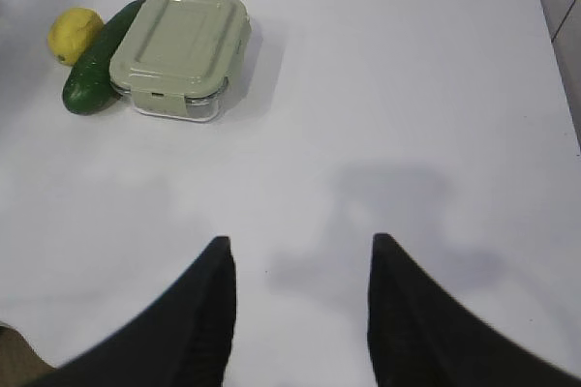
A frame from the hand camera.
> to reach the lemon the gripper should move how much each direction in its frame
left 21.0 cm / up 0.6 cm / forward 38.8 cm
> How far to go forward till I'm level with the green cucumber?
~32.9 cm
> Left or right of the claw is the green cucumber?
left
